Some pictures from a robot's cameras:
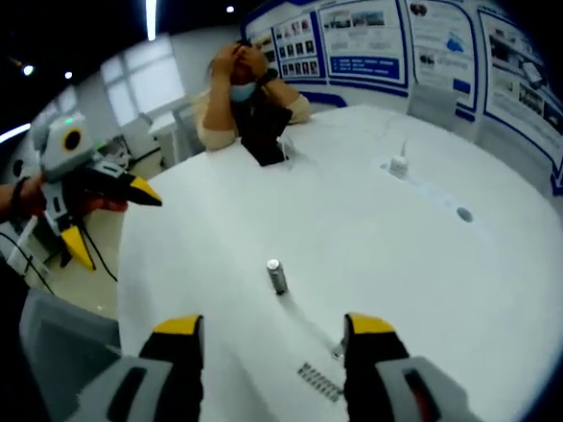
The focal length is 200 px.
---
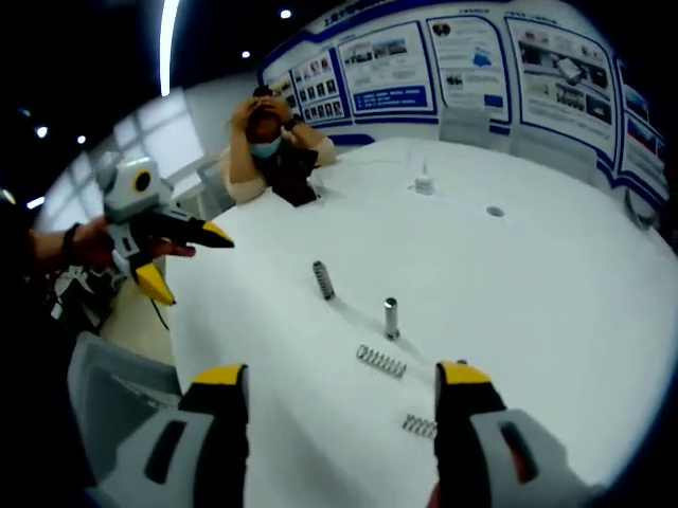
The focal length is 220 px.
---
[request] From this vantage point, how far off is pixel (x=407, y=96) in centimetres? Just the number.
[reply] 175.3
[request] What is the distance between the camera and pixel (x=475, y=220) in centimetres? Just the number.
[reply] 35.4
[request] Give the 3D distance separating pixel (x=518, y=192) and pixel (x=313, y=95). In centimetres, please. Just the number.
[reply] 332.0
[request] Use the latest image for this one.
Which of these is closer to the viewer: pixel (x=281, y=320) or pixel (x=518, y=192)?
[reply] pixel (x=281, y=320)
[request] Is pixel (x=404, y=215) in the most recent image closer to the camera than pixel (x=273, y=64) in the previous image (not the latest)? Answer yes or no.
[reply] yes
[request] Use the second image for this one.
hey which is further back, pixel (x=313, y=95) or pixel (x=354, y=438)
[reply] pixel (x=313, y=95)
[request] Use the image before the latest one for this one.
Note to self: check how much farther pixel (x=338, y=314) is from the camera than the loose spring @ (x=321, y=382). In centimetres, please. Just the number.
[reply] 5.6
